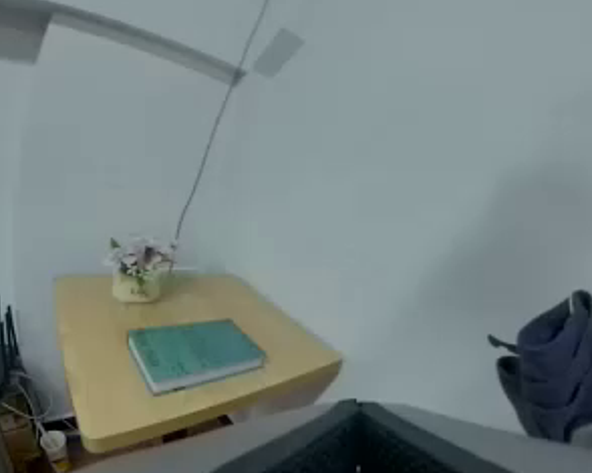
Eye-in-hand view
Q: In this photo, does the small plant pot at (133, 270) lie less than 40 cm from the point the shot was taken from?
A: No
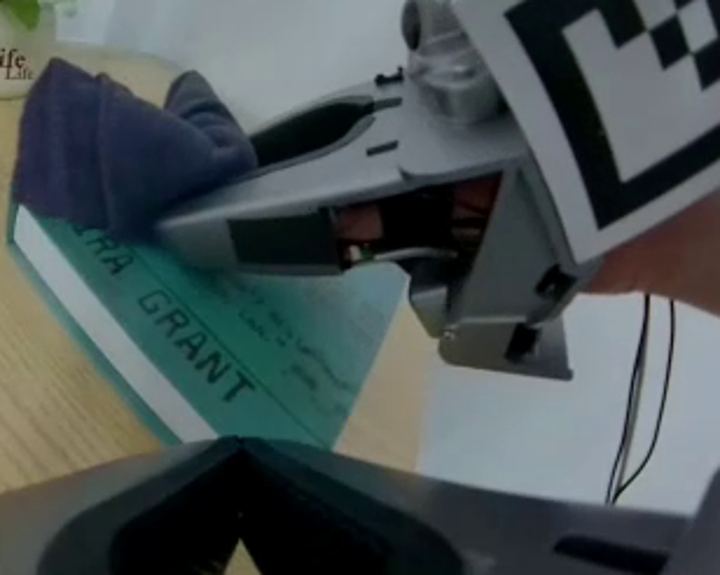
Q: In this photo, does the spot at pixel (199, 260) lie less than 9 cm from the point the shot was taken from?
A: No
